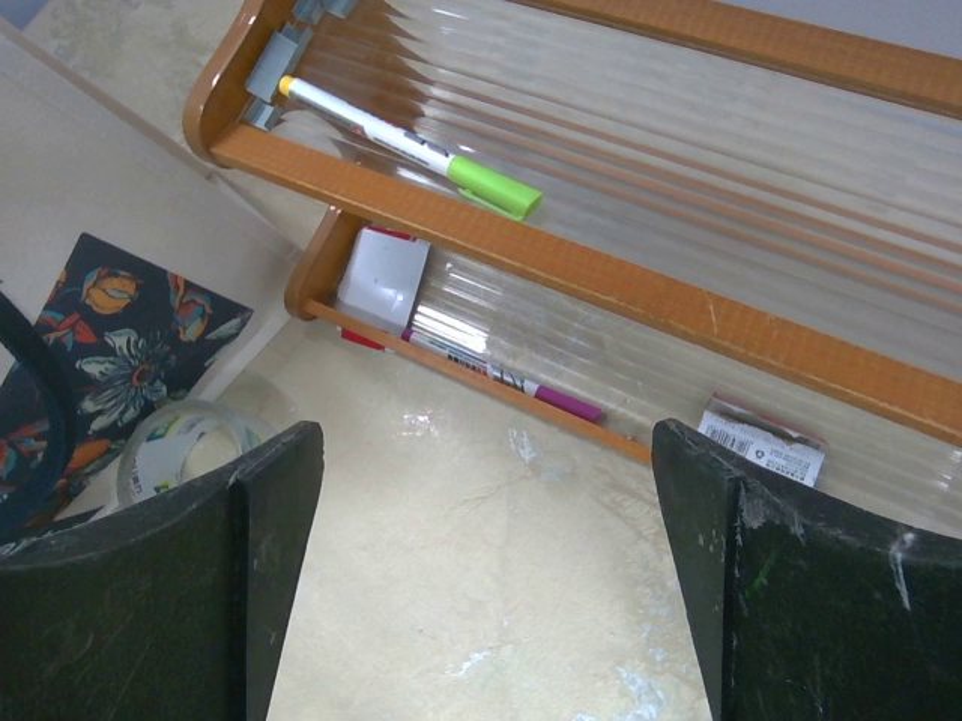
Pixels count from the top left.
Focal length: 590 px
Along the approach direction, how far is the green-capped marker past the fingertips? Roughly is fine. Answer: 15 cm.
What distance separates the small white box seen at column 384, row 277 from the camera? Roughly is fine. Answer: 41 cm.
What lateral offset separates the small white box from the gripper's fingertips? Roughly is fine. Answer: 7 cm left.
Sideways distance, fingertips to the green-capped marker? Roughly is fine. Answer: 2 cm left.
